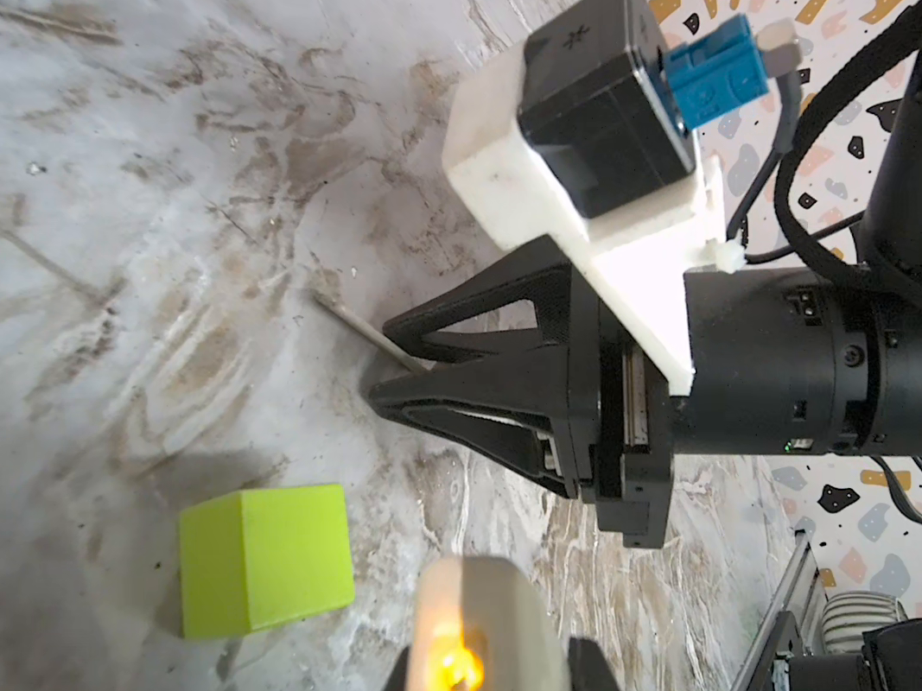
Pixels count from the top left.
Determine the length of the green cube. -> about 41 millimetres
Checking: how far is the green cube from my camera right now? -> about 136 millimetres
